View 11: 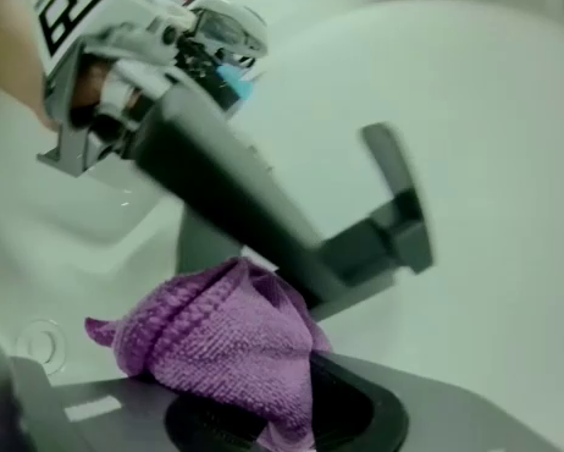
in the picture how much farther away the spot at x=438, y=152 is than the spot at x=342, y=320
0.023 m
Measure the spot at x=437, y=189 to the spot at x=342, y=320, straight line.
0.170 m
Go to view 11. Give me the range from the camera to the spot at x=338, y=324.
0.154 m
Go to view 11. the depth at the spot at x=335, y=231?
0.205 m
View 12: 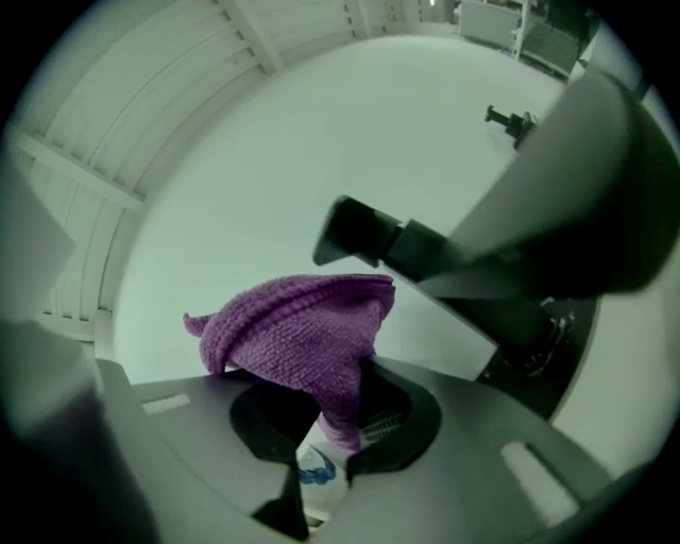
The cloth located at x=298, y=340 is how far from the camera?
0.066 m
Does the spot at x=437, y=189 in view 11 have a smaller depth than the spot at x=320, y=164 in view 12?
yep
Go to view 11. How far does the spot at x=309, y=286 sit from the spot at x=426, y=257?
0.076 m
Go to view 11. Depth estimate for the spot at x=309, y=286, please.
0.090 m
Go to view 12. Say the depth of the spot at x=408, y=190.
0.200 m
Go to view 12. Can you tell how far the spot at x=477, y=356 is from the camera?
0.136 m
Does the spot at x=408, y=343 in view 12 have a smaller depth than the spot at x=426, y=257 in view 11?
nope
